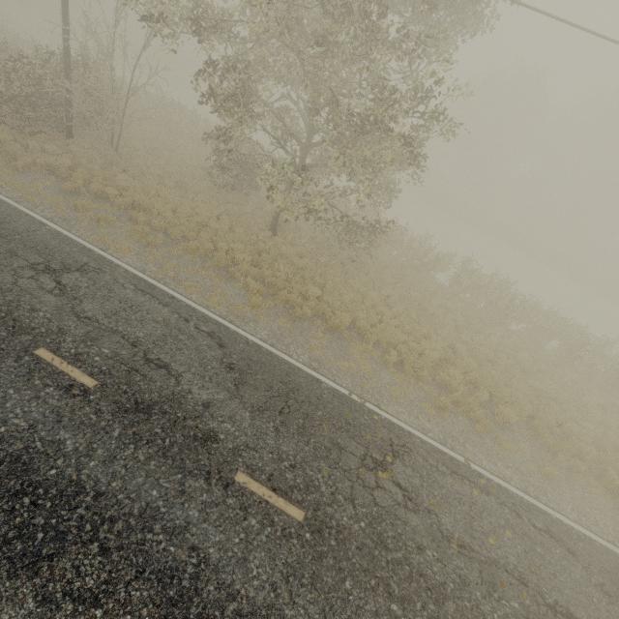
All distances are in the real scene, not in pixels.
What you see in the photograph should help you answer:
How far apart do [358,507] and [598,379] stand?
15836 mm

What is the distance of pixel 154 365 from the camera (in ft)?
24.0

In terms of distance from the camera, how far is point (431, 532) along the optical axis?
655cm

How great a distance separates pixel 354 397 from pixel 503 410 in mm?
5591

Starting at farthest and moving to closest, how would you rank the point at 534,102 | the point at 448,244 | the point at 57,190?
the point at 534,102, the point at 448,244, the point at 57,190

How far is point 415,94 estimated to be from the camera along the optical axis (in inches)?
344

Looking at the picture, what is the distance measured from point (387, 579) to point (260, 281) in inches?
371

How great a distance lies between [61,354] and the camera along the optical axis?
22.0ft

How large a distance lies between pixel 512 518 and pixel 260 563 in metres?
6.32

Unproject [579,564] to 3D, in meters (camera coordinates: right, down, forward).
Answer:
(6.34, 5.97, 7.25)

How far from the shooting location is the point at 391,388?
32.3 feet

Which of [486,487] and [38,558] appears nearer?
[38,558]

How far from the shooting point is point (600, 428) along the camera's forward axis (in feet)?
40.0

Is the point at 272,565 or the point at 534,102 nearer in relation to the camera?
the point at 272,565

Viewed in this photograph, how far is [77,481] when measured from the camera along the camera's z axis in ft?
16.9

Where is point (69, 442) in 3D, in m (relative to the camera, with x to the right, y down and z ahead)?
(-4.28, 2.37, 5.51)

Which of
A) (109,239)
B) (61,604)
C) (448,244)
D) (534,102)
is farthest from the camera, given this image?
(534,102)

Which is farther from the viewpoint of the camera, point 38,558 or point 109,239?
point 109,239

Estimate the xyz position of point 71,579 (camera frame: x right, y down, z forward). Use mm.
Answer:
(-3319, 3763, 4309)

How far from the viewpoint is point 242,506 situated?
5.68 m

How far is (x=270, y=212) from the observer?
55.5 ft

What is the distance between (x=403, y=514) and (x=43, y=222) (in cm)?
1324
